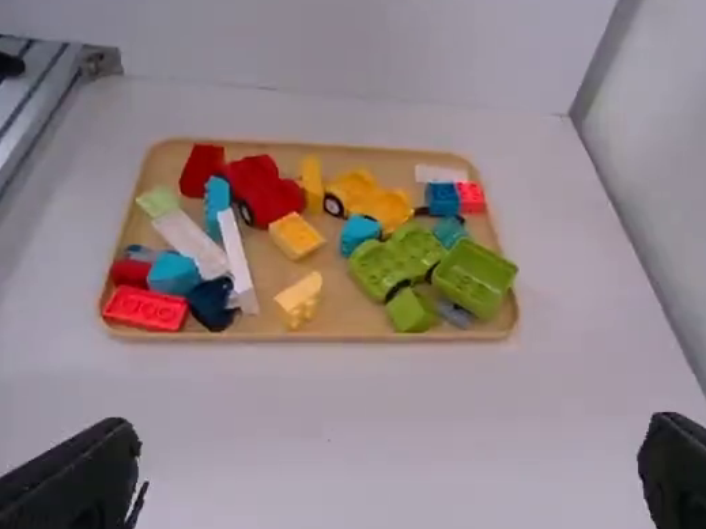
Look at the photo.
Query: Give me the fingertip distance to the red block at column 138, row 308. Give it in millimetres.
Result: Estimated at 412 mm.
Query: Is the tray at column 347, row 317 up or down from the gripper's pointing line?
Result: For pointing at the tray at column 347, row 317, the required vertical shift in the gripper's frame is down.
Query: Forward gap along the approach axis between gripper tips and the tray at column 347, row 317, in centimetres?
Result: It's 34.3 cm.
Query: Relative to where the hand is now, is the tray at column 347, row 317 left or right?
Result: Pretty sure it's left.
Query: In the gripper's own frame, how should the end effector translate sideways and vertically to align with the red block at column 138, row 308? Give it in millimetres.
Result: Move the gripper 214 mm left and 167 mm down.
